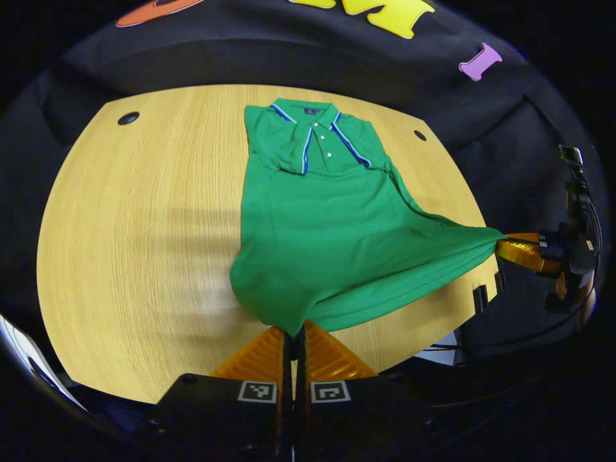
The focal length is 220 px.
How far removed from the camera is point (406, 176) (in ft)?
1.485

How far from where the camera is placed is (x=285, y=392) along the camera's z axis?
64 mm

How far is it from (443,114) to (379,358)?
946 millimetres

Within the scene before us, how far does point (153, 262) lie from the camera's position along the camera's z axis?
228 mm

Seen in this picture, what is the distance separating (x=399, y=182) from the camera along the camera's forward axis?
0.417 meters

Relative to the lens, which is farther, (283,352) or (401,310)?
(401,310)

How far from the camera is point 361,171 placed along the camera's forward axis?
40.8 centimetres

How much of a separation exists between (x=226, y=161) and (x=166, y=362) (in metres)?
0.358

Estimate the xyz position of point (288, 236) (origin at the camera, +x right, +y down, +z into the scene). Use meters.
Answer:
(-0.027, 0.008, 0.301)

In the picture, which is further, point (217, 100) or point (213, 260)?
point (217, 100)

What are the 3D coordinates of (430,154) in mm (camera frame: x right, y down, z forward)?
(381, -270, 552)

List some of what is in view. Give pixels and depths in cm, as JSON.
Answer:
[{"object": "light wooden counter", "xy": [139, 248], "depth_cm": 22.8}]

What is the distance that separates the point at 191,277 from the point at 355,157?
15.29 inches

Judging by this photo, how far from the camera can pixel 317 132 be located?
0.417 m

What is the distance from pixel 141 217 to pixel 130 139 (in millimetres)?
230

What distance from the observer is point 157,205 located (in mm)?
261

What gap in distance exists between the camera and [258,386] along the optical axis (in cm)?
6.0
